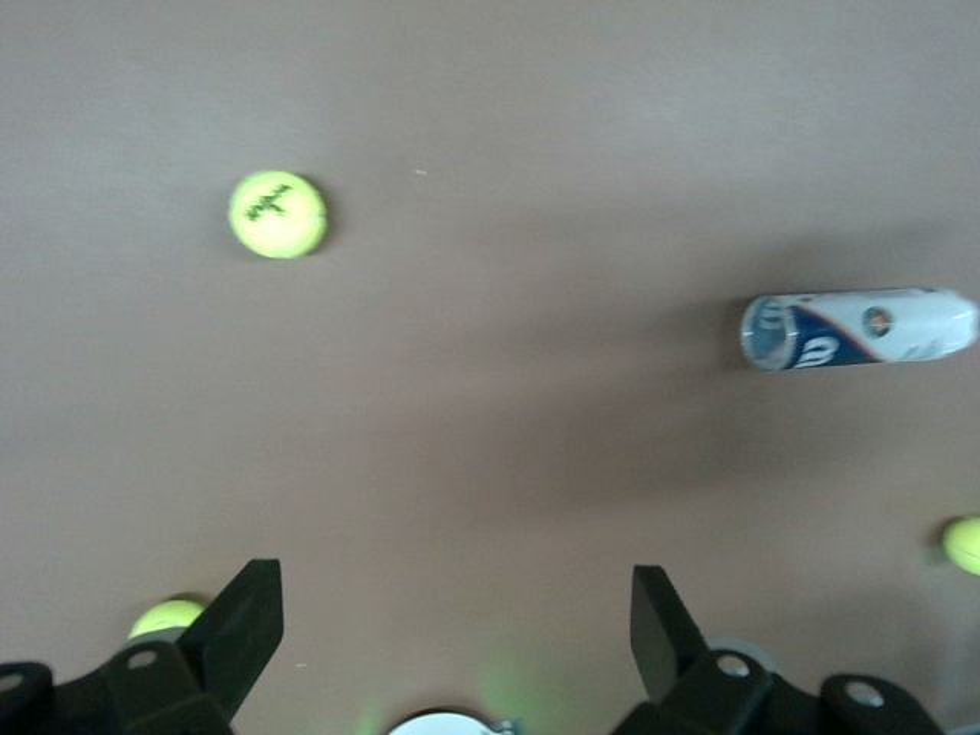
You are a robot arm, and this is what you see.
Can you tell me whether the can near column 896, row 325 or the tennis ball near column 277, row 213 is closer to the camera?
tennis ball

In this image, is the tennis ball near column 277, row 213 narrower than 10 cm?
Yes.

